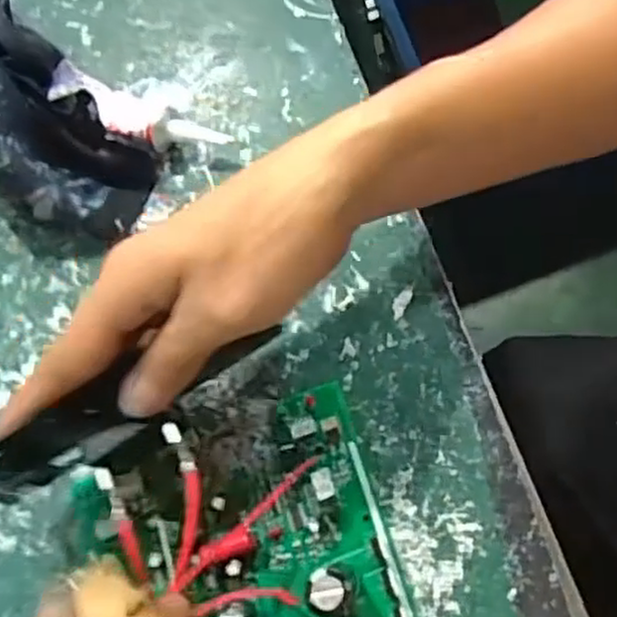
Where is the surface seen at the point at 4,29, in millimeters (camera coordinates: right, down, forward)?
(-147, -141, 367)

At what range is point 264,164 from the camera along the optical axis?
0.269m

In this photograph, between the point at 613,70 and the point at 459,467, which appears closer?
the point at 613,70

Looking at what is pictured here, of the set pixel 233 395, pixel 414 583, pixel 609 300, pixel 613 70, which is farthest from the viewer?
pixel 609 300

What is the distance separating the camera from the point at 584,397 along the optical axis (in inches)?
19.29

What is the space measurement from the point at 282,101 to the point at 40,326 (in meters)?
0.168

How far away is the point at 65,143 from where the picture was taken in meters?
0.373

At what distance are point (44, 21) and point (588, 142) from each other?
0.318 meters

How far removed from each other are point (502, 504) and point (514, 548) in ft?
0.062

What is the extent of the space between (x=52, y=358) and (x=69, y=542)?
0.399 feet

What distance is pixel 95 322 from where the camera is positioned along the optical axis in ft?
0.889

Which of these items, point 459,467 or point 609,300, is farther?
point 609,300

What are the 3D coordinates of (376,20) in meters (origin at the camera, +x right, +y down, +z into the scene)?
(0.107, -0.444, 1.031)

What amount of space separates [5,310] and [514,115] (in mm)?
270

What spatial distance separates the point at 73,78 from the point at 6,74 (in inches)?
1.76

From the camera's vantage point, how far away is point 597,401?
485 millimetres

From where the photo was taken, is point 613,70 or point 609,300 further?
point 609,300

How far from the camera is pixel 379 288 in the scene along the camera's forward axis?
35.6cm

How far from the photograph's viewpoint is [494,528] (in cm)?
32.4

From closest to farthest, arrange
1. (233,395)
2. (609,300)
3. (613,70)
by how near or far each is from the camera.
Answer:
1. (613,70)
2. (233,395)
3. (609,300)

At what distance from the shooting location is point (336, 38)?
0.392 metres

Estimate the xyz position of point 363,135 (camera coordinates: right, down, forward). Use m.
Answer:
(0.022, -0.067, 0.264)

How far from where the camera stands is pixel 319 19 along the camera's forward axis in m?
0.397
